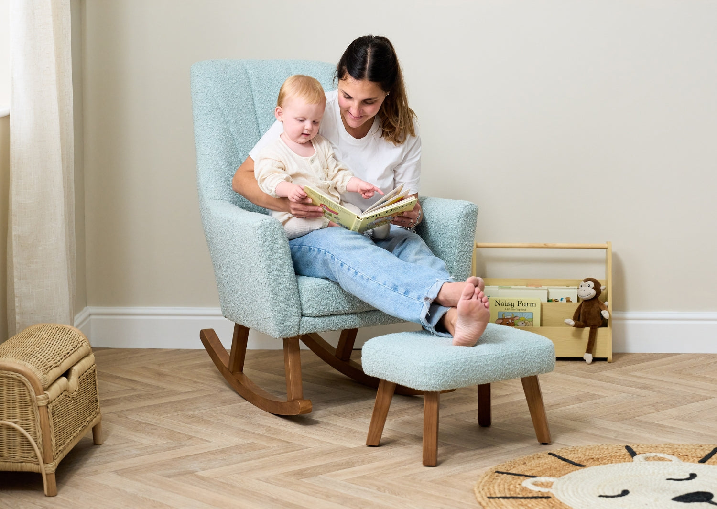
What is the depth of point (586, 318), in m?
5.92
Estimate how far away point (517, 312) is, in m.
5.97
